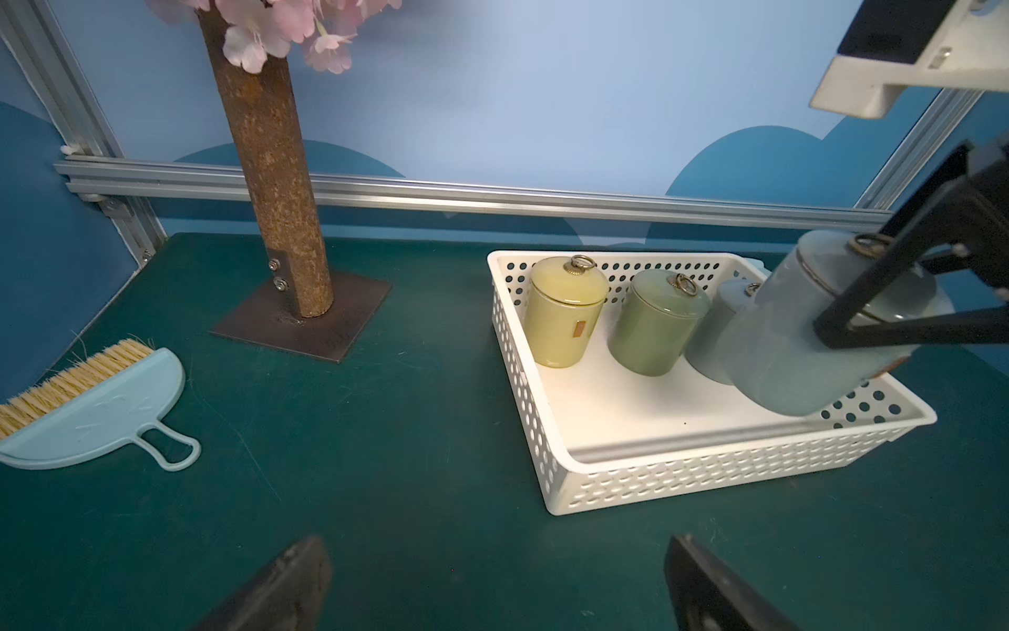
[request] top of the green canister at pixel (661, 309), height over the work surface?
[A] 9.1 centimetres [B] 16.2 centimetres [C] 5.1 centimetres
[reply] A
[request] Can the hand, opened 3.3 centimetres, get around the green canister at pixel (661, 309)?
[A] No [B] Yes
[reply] A
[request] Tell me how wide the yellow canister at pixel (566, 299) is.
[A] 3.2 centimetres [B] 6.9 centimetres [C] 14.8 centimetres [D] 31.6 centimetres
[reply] B
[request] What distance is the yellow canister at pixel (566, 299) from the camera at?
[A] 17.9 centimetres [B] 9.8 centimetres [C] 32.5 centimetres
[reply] C
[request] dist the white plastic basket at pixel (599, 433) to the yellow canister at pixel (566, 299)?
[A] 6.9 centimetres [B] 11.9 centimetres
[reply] B
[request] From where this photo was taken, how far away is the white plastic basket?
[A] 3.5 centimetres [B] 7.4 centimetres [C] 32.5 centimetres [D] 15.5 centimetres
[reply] C
